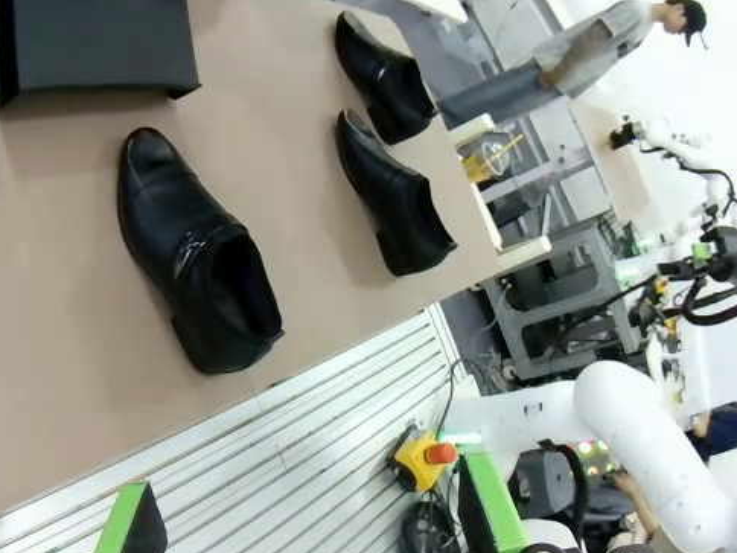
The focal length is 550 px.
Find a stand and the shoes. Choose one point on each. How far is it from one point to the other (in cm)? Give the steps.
Stand: at (93, 19), depth ≈ 46.8 cm
Shoes: at (198, 255), depth ≈ 49.4 cm
Gap in the image plane ≈ 26.9 cm
Depth gap = 49.4 − 46.8 = 2.6 cm
Distance = √(gap in the image plane² + depth gap²) = √(26.9² + 2.6²) = 27.0 cm
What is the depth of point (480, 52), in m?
3.727
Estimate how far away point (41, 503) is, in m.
0.537
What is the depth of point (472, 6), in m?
3.694
